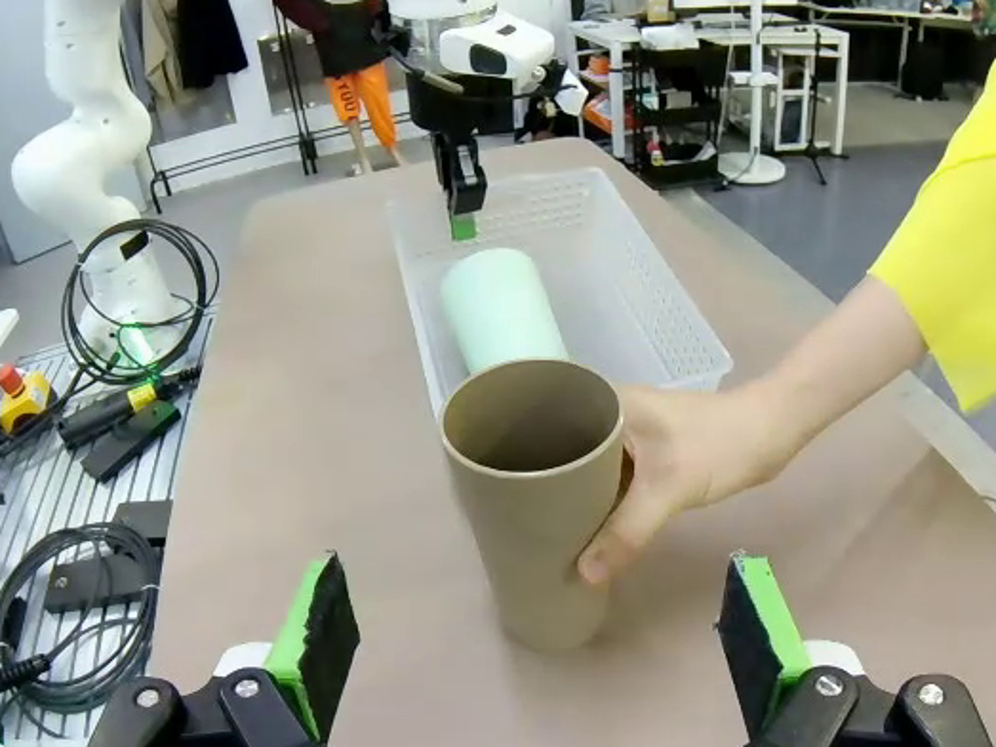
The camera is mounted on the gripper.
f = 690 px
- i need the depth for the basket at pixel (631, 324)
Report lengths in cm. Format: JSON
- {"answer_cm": 64.2}
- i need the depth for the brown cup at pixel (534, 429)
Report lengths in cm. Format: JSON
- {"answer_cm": 35.9}
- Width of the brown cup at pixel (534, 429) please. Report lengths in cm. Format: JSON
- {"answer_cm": 6.9}
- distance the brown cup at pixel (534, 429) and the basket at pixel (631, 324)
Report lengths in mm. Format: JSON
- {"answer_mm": 307}
